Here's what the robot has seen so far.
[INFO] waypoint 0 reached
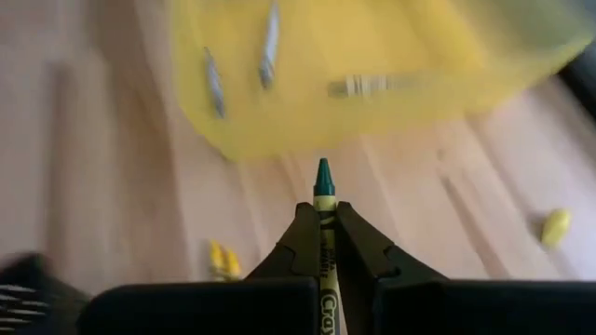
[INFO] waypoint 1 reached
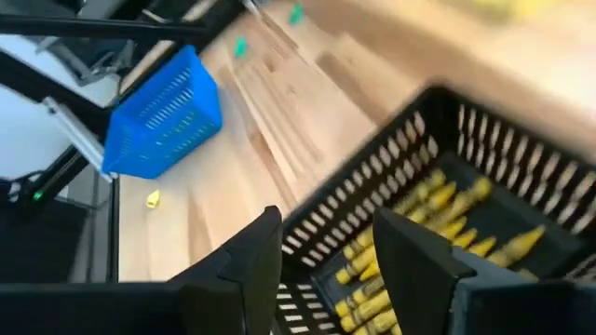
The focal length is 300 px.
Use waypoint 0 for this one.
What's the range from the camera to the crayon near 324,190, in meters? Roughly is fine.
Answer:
The distance from the camera to the crayon near 324,190 is 0.10 m.
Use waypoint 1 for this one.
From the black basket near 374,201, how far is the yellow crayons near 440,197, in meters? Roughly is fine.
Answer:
The black basket near 374,201 and the yellow crayons near 440,197 sit about 0.04 m from each other.
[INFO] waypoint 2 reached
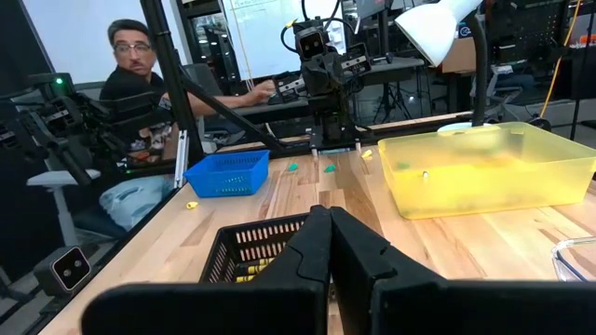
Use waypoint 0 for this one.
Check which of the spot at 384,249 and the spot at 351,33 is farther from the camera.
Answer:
Measured from the camera, the farther of the spot at 384,249 and the spot at 351,33 is the spot at 351,33.
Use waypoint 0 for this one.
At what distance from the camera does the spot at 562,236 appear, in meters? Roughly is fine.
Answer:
The camera is separated from the spot at 562,236 by 0.20 m.
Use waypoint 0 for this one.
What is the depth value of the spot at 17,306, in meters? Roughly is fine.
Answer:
The distance between the lens and the spot at 17,306 is 0.15 m.
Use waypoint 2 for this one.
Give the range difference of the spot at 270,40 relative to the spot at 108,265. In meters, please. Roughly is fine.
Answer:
The spot at 270,40 is more remote from the camera than the spot at 108,265 by 2.56 m.
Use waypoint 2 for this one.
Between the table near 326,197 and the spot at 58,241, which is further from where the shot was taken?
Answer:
Of the spot at 58,241 and the table near 326,197, the more remote from the camera is the spot at 58,241.
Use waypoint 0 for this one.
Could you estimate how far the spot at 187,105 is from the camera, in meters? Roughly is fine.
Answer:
The camera sees the spot at 187,105 at a depth of 0.23 m.
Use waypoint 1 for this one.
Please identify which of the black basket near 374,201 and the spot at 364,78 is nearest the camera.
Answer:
In the comparison between the black basket near 374,201 and the spot at 364,78, the closer to the camera is the black basket near 374,201.
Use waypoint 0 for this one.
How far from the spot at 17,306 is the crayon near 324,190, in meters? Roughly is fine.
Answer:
The straight-line distance between the crayon near 324,190 and the spot at 17,306 is 0.16 m.
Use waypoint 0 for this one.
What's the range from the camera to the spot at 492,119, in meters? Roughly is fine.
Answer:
The estimated depth of the spot at 492,119 from the camera is 0.24 m.
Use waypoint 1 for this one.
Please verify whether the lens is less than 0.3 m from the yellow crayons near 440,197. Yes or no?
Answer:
yes
